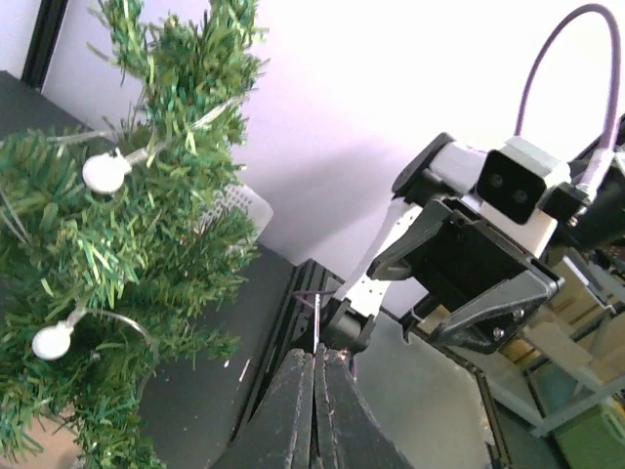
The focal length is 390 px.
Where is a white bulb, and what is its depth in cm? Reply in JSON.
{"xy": [51, 342], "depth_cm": 18.4}
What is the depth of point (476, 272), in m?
0.271
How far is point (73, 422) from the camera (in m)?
0.213
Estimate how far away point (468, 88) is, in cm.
71.8
